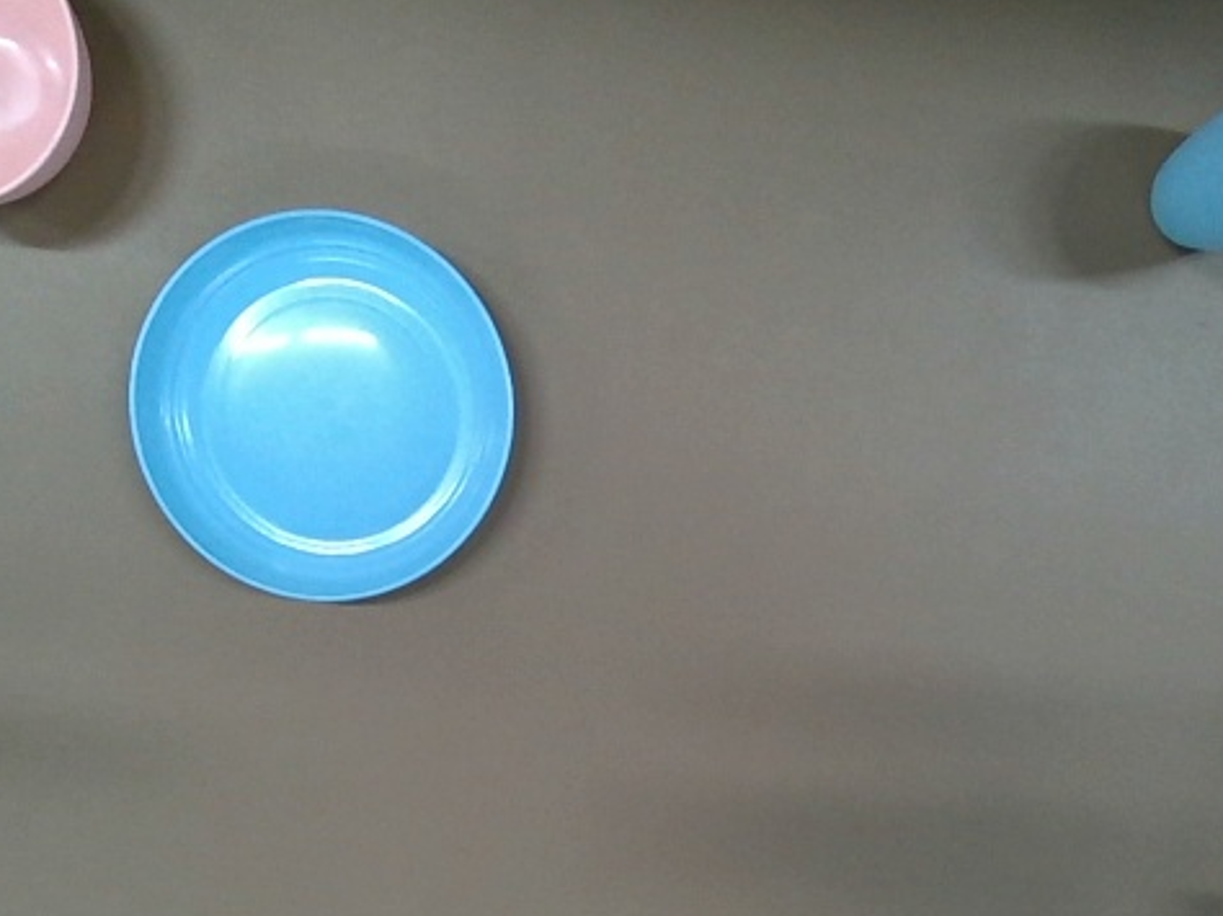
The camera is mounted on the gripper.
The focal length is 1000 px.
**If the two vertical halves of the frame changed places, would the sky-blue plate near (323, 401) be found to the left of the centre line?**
no

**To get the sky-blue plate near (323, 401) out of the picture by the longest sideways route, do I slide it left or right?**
right

